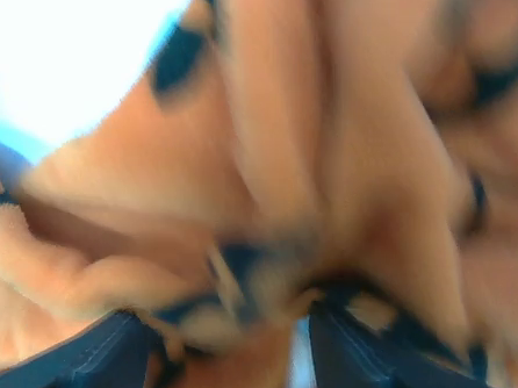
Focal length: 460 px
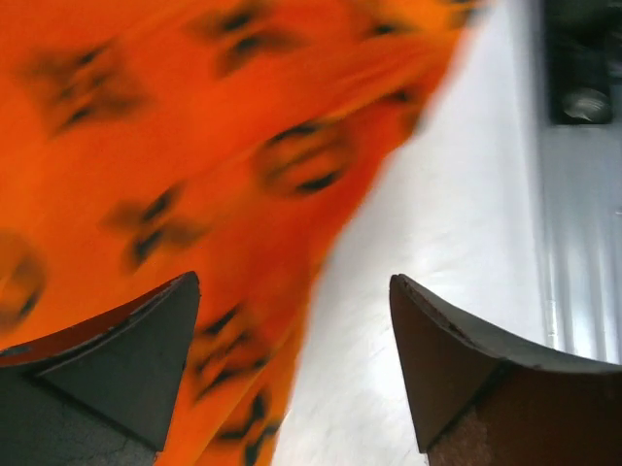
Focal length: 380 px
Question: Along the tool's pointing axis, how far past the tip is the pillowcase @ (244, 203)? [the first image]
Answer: around 14 mm

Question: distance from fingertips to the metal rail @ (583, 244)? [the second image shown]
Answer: around 316 mm

